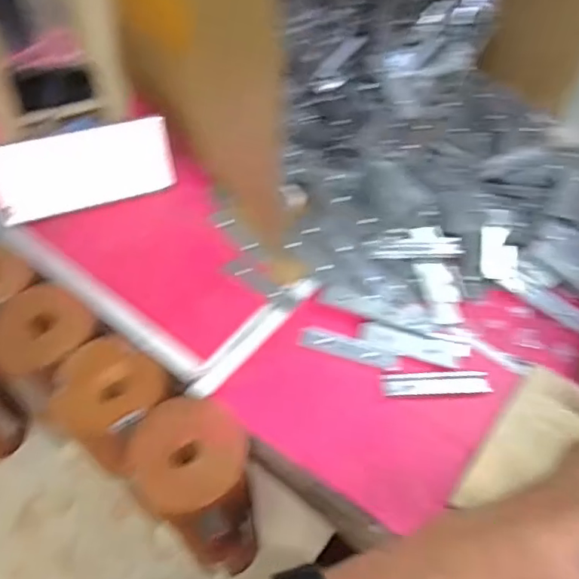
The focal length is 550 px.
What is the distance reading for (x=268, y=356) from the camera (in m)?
0.454

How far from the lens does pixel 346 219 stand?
512 millimetres

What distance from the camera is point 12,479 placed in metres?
0.638

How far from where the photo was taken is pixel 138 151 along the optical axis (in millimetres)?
529

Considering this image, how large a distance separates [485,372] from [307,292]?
161 millimetres

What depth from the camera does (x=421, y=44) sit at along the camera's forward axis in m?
0.609

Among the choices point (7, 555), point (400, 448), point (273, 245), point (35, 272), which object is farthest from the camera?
point (7, 555)

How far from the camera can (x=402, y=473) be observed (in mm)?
405

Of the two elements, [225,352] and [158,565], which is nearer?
[225,352]

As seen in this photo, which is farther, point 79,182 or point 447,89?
point 447,89

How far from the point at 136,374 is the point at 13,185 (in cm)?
23.4

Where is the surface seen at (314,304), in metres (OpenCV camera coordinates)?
(0.021, 0.014, 0.481)

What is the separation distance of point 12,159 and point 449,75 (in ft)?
1.572

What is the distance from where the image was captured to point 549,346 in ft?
1.538

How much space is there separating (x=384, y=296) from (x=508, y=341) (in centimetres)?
10.9

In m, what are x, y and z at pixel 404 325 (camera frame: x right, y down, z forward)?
(0.096, 0.030, 0.468)

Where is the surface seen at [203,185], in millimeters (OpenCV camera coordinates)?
(-89, -107, 561)

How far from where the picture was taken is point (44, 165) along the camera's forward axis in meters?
0.503

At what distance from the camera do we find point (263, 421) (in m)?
0.426

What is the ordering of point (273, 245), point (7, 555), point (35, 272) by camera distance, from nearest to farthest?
point (35, 272) → point (273, 245) → point (7, 555)

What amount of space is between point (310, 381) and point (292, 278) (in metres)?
0.100

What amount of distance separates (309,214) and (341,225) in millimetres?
36

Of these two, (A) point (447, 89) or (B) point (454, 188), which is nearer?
(B) point (454, 188)
